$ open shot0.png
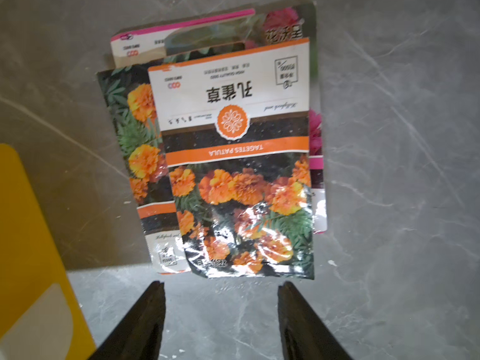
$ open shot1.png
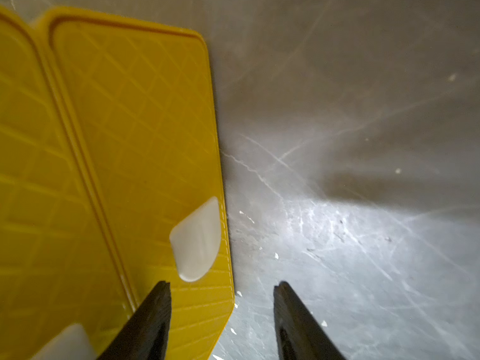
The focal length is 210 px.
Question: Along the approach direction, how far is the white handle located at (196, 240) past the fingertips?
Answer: 0.027 m

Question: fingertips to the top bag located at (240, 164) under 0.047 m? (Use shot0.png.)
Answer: no

